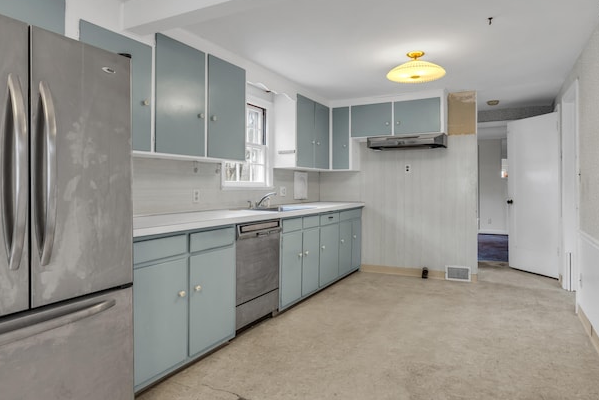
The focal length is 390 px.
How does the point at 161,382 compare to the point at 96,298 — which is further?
the point at 161,382

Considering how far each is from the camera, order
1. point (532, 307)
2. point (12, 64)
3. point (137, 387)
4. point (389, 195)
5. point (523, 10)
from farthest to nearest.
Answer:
point (389, 195) → point (532, 307) → point (523, 10) → point (137, 387) → point (12, 64)

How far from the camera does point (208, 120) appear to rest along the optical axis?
3063 millimetres

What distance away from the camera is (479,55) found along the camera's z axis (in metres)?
3.48

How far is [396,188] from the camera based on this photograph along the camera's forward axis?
5.21 m

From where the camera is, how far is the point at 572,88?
3.75m

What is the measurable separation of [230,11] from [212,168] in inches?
63.3

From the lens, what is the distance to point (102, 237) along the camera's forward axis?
65.1 inches

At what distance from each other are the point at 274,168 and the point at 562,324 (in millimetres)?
3117

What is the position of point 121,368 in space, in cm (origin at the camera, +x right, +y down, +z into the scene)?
(-78, 74, 174)

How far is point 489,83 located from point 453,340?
294 centimetres

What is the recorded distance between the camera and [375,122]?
502 centimetres

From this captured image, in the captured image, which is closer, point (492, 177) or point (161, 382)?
point (161, 382)

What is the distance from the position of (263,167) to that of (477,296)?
268 cm

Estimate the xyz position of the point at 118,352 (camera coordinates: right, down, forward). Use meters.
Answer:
(-0.79, 0.67, 1.73)

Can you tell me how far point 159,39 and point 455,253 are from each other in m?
4.03

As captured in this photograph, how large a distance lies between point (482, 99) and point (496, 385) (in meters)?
4.02

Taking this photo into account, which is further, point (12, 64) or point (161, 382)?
point (161, 382)

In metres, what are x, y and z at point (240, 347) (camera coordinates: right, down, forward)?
(-0.42, 1.04, 2.79)

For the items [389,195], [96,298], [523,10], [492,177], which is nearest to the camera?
[96,298]

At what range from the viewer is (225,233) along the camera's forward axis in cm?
275

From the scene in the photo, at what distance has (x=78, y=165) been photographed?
1561 millimetres

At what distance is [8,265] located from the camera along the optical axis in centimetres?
136
